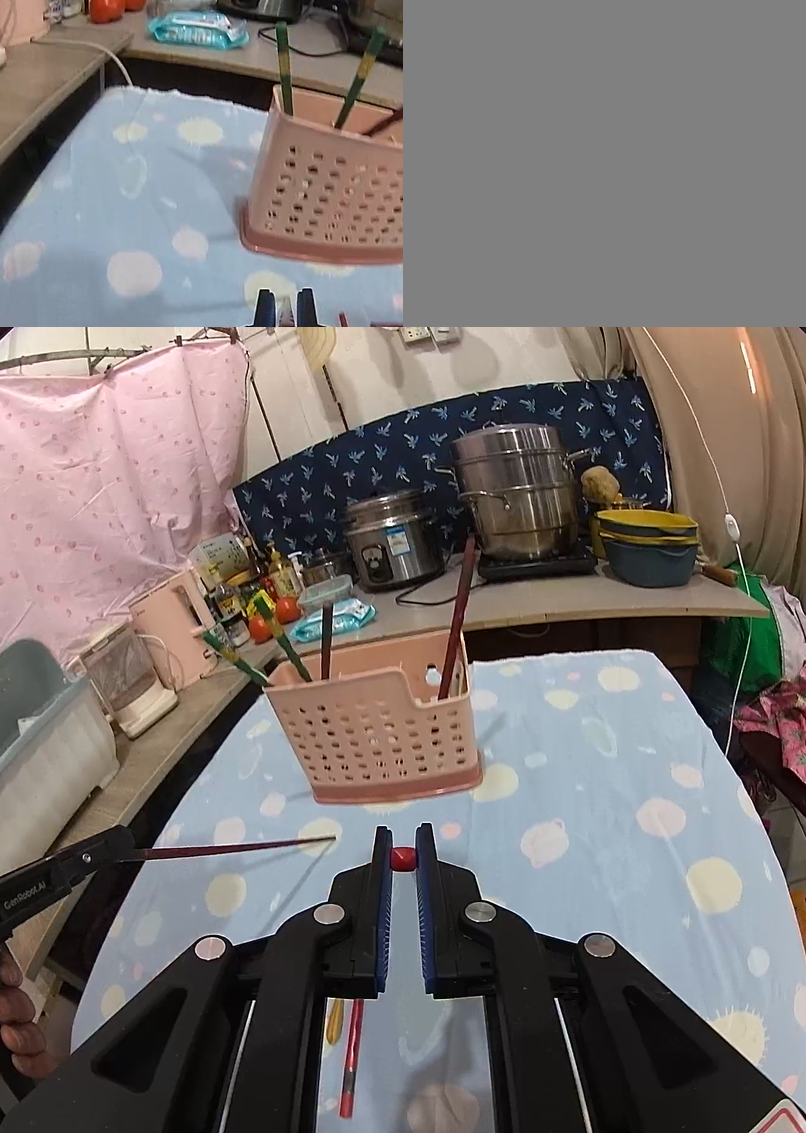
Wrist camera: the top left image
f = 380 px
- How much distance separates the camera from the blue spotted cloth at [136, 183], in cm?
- Approx. 41.6 cm.
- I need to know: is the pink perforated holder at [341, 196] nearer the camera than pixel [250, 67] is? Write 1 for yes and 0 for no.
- 1
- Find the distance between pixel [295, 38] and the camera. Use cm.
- Approx. 86.1 cm.
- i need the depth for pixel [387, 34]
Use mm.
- Approx. 793 mm.
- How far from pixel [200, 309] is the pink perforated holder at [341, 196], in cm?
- Approx. 15.4 cm.
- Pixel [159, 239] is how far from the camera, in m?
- Approx. 0.356 m.
